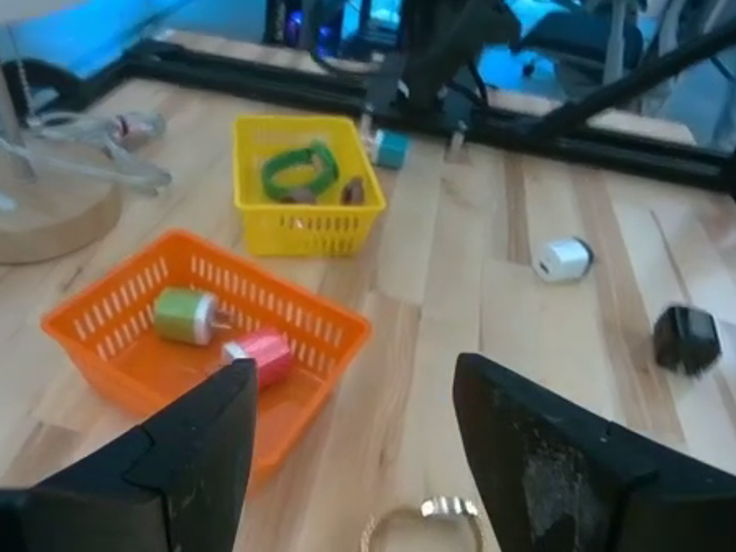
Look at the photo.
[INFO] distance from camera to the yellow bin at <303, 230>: 415 millimetres
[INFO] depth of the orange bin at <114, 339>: 319 millimetres
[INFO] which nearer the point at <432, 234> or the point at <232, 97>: The point at <432, 234>
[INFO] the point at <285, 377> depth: 338 millimetres
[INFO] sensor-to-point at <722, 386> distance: 401 millimetres
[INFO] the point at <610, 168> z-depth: 635 millimetres
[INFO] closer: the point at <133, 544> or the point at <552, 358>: The point at <133, 544>
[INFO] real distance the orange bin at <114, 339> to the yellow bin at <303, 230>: 163 millimetres
